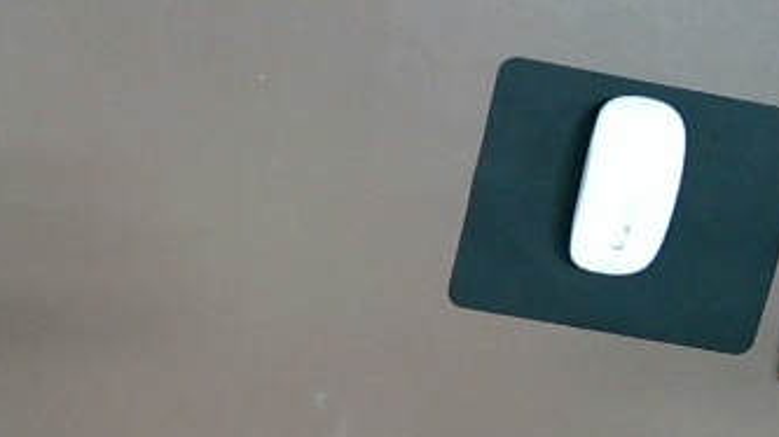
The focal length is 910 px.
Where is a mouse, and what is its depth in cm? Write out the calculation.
Location: (635, 157)
Edge pixels: (609, 273), (650, 98)
Size in pixels = sqrt((650 - 609)^2 + (273 - 98)^2) = 180 px
Real size ≈ 11.1 cm
Distance from the camera = focal length * real size / size in pixels = 910 * 11.1 / 180 = 56.1 cm
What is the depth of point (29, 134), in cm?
56.0
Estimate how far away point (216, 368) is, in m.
0.595
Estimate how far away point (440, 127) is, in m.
0.562
